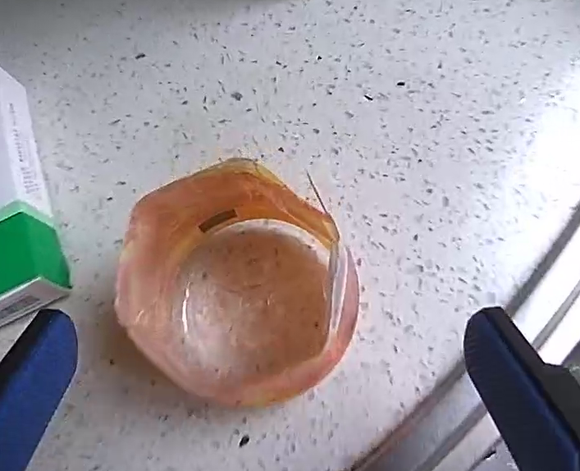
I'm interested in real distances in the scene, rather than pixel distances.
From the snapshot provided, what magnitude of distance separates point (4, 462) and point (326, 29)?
21.0 cm

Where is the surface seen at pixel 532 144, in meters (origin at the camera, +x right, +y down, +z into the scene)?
(0.104, -0.036, 0.192)

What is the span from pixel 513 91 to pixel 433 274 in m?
0.092

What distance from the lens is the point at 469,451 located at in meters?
0.161

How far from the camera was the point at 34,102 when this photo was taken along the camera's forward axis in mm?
220

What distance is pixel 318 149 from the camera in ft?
0.654

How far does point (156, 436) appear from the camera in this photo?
17.4 cm

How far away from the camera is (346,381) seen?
0.174 metres

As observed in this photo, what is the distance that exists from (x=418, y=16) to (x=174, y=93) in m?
0.122

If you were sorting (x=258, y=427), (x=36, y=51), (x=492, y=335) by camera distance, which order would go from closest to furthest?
(x=492, y=335) → (x=258, y=427) → (x=36, y=51)

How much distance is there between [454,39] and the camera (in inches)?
8.21

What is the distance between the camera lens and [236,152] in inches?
7.97

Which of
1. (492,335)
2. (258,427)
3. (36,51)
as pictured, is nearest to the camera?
(492,335)

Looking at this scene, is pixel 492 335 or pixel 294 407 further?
pixel 294 407

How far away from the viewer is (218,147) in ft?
0.670

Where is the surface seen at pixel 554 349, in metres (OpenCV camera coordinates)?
(0.102, 0.046, 0.169)

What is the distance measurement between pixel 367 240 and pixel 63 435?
0.475 feet

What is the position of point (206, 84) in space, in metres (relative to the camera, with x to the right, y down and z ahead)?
(-0.038, -0.067, 0.213)

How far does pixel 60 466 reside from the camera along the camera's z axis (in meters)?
0.172

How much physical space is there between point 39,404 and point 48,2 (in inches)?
9.51

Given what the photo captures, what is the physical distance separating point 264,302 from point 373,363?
0.151 feet
